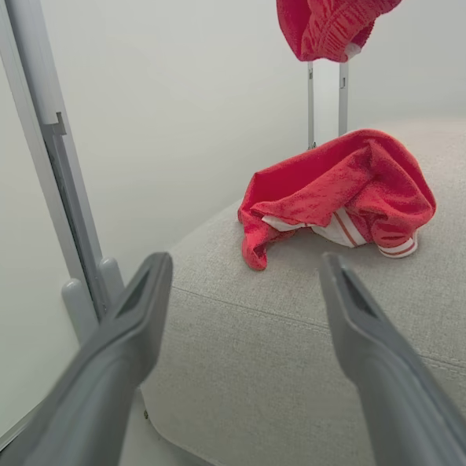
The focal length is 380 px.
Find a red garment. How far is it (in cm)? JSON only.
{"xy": [349, 191], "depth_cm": 36.1}
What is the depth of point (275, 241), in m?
0.428
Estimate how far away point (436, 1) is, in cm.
104.8
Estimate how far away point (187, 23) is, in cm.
80.1
